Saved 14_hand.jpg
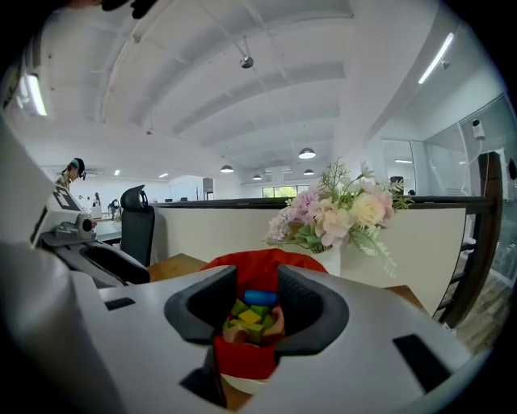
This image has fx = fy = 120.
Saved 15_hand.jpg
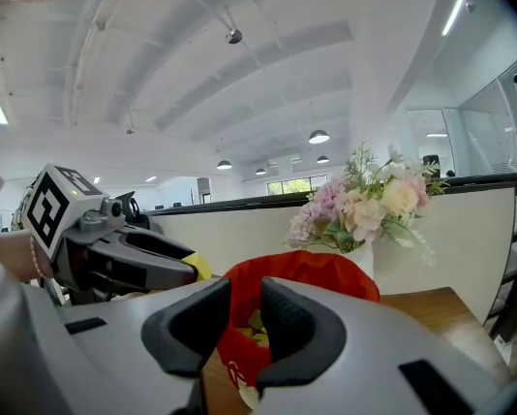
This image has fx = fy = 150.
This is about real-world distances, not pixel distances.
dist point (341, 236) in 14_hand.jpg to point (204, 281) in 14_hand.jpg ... 0.16 metres
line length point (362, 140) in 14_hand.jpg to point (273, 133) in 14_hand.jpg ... 2.78 metres
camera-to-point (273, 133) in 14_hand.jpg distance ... 3.86 metres
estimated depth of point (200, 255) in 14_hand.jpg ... 0.54 metres
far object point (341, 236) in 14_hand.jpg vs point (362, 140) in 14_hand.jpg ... Point (362, 140) in 14_hand.jpg
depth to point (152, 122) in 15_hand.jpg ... 3.08 metres
